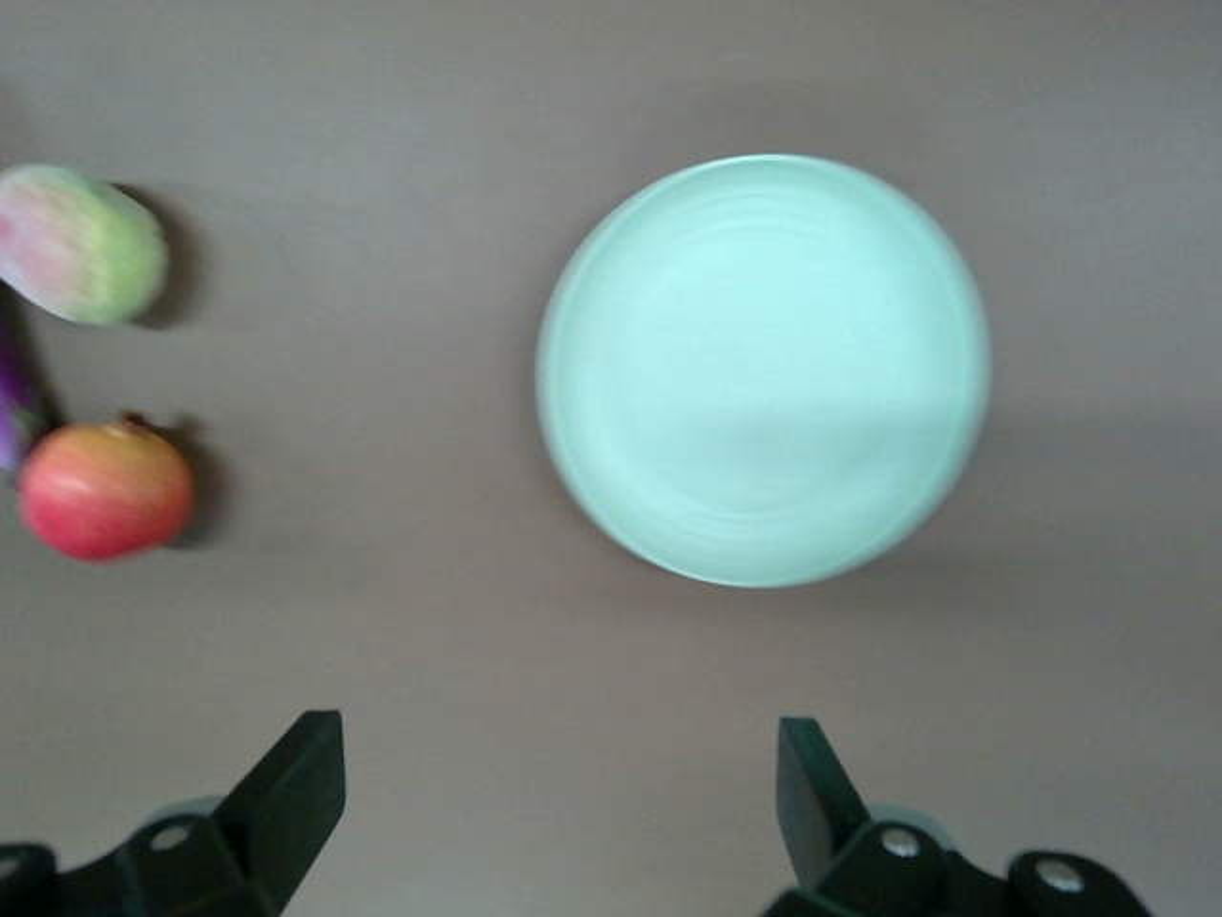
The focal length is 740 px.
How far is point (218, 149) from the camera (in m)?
0.403
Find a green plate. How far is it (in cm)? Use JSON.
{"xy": [764, 371], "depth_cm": 40.4}
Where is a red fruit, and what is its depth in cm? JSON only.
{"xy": [104, 490], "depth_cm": 38.3}
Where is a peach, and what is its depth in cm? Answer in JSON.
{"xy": [77, 241], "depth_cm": 35.7}
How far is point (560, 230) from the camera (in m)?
0.401
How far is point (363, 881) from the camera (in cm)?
50.8
